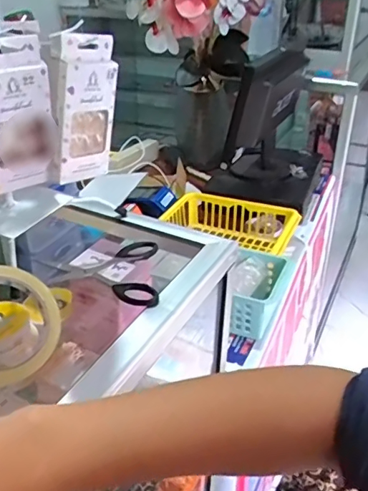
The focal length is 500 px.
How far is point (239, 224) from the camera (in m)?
1.004
